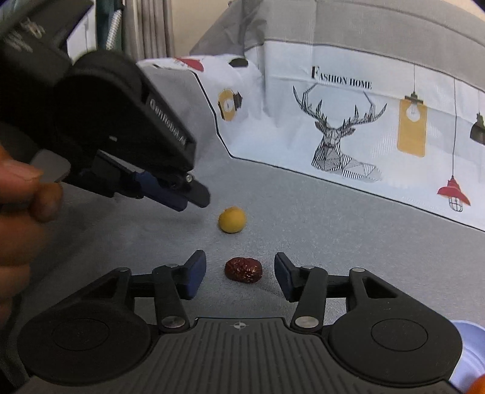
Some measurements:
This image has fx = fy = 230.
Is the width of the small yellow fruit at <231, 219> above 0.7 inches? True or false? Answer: True
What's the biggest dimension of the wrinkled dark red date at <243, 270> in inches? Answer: About 1.3 inches.
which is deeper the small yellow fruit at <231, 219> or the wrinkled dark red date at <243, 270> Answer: The small yellow fruit is the farther one.
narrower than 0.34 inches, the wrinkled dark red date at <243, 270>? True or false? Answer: False
